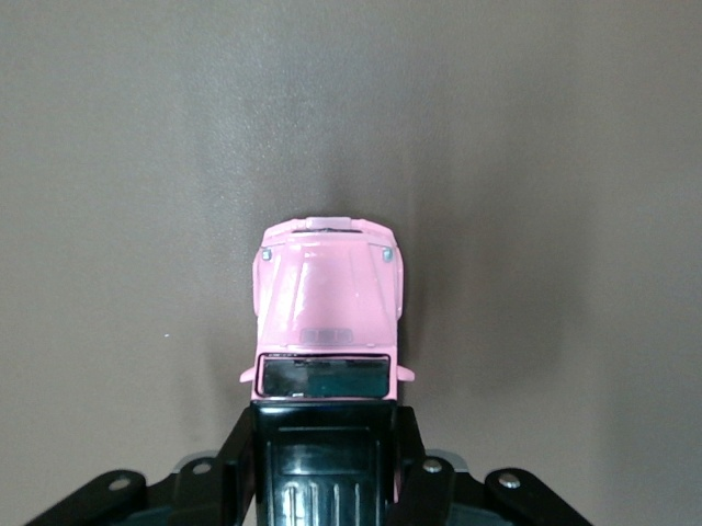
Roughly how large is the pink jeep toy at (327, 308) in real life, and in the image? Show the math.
Real size ≈ 6.0 cm
Edges: (327, 217), (327, 398)
Size in pixels = 398 - 217 = 181 px
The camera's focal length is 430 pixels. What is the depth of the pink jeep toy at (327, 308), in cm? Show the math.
Depth = focal length · real size / size in pixels = 430 · 6.0 / 181 = 14.3 cm
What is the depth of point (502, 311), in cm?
16.7
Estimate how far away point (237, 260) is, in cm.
16.2
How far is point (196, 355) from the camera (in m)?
0.168
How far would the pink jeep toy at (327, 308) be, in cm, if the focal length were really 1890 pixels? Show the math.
Depth = focal length · real size / size in pixels = 1890 · 6.0 / 181 = 62.7 cm
